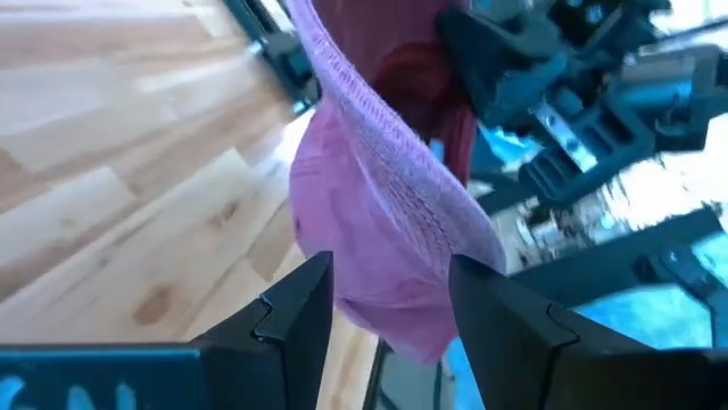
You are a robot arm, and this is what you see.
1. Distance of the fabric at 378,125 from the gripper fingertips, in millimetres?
I estimate 44 millimetres.
